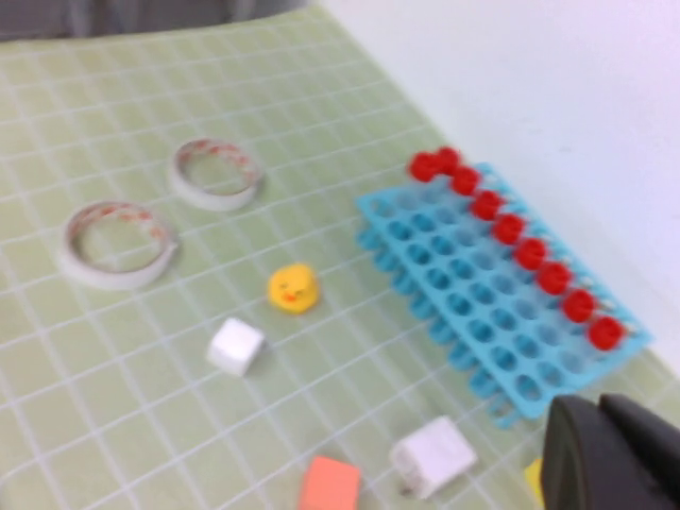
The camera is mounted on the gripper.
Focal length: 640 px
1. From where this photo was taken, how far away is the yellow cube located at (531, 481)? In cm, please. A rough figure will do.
56 cm
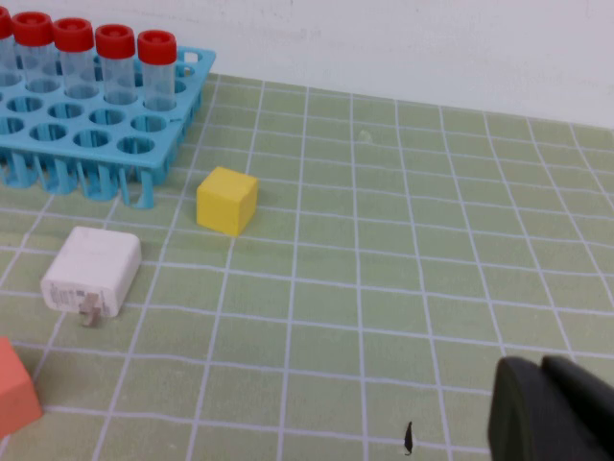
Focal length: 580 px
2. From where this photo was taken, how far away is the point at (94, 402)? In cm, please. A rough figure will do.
33 cm
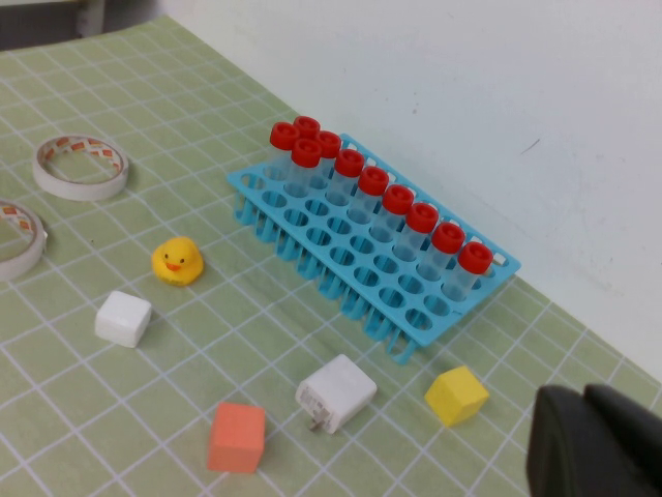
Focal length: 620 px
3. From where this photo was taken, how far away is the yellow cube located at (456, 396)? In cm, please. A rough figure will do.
54 cm
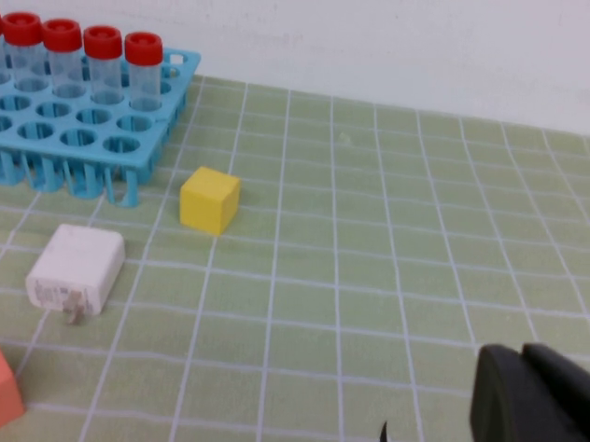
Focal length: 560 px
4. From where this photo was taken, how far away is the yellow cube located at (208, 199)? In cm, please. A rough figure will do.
43 cm
